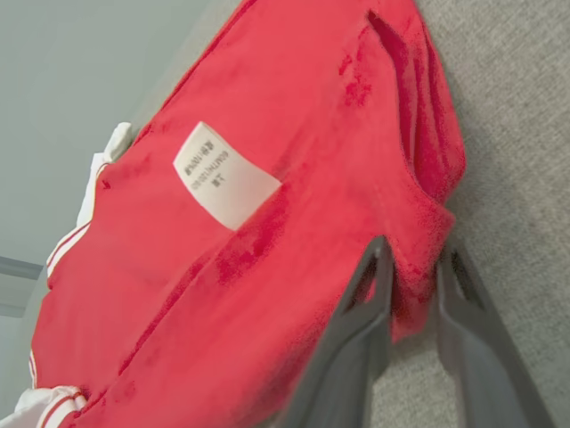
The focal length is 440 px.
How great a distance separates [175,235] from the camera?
0.228 meters

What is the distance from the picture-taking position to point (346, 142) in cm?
13.5

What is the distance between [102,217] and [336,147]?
0.798ft

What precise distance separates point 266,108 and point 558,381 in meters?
0.147

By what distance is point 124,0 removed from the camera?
0.717m

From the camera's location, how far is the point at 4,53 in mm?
778

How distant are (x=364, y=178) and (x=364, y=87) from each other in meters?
0.033

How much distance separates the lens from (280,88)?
18.4 cm

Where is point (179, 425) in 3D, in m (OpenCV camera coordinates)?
(-0.037, 0.076, 0.171)

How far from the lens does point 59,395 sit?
28.2 centimetres

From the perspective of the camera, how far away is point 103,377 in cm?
25.6

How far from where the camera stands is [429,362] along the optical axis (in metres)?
0.111

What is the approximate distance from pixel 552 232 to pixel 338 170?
0.065m

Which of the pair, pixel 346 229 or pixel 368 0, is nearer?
pixel 346 229

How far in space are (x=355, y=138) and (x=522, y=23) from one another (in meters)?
0.057

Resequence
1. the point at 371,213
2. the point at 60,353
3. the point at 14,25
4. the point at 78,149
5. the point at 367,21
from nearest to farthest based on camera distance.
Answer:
the point at 371,213, the point at 367,21, the point at 60,353, the point at 14,25, the point at 78,149

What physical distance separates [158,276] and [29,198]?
0.916 m

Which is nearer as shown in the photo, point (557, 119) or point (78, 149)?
point (557, 119)

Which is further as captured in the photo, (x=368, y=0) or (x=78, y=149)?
(x=78, y=149)

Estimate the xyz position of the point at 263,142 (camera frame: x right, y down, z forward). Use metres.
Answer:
(-0.008, -0.028, 0.180)

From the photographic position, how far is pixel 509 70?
0.107m

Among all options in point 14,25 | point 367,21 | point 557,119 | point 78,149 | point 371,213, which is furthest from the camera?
point 78,149

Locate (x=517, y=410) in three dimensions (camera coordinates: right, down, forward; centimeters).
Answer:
(3.1, 2.7, 5.3)
